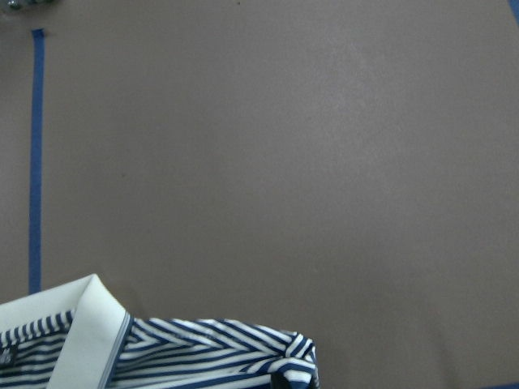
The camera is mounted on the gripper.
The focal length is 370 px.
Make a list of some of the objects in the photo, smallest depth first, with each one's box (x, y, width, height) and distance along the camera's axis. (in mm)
1. striped shirt: [0, 275, 319, 114]; 254 mm
2. blue tape strip: [28, 29, 17, 265]; 296 mm

